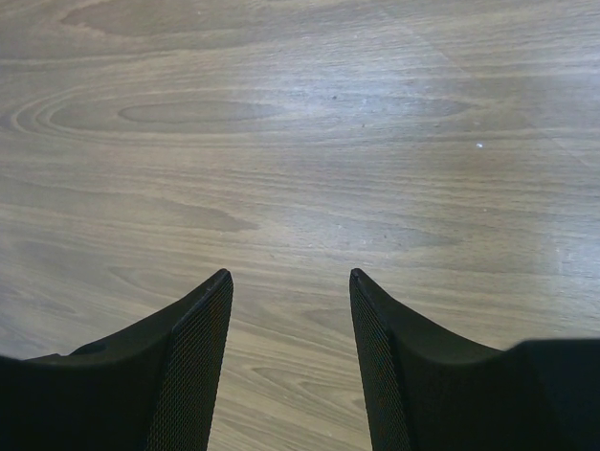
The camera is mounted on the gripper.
Prompt: How far is point column 77, row 26 from where the picture was taken?
1: 29.6 cm
2: 56.6 cm
3: 108.1 cm
4: 206.5 cm
Response: 1

Prompt: I'm wondering how far point column 340, row 84 is from point column 13, row 20.
1: 31.3 cm
2: 63.2 cm
Response: 1

Prompt: Point column 384, row 181: more than 40 cm from the lens or not?
1: Yes
2: No
Response: 2

